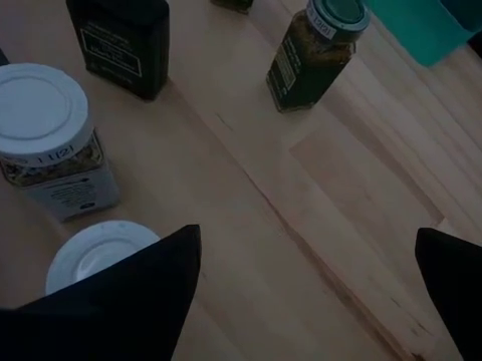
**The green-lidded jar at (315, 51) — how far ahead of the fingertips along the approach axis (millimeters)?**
About 162 mm along the axis.

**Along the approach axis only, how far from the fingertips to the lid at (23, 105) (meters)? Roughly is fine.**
About 0.04 m.

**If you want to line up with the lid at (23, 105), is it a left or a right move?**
Left, no doubt.

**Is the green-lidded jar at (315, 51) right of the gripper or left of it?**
Right, that's it.

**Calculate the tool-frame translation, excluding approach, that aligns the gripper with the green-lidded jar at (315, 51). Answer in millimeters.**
You'd move 13 mm to the right and 61 mm up.

